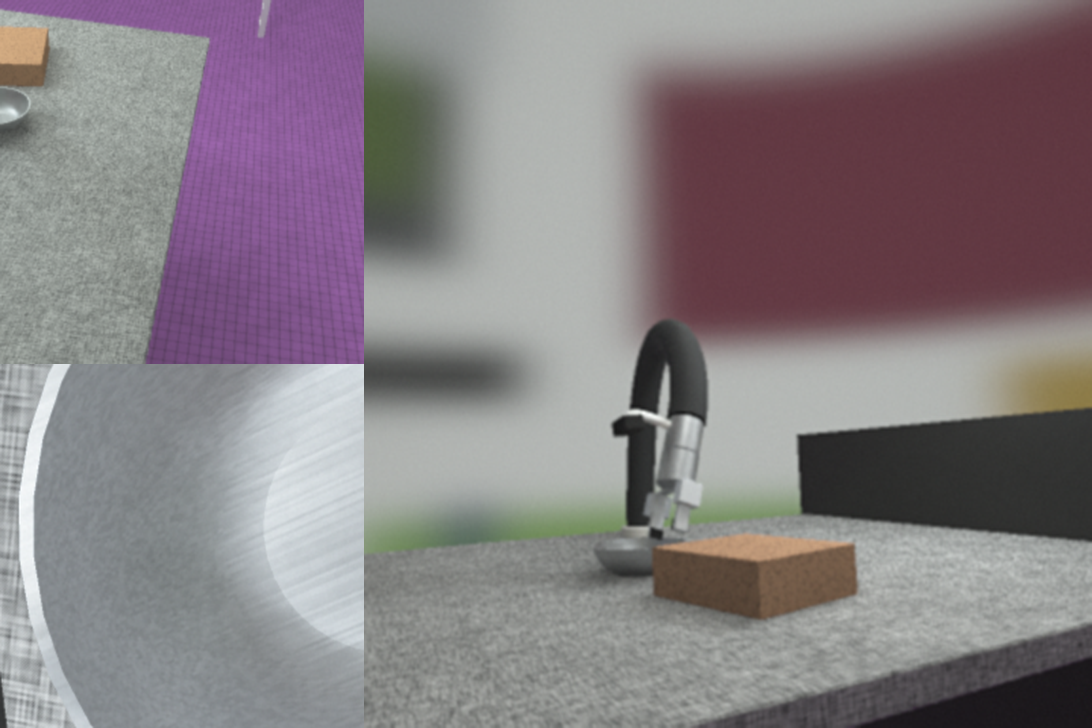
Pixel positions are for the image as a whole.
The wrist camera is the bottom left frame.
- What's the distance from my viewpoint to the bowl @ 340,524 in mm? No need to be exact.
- 196 mm
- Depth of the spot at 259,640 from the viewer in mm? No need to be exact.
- 201 mm
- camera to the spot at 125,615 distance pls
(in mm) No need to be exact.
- 190 mm
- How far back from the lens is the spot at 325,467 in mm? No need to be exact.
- 196 mm
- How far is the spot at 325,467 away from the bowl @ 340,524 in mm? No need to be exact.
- 13 mm
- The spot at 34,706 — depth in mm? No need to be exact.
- 225 mm
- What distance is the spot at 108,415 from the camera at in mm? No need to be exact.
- 182 mm
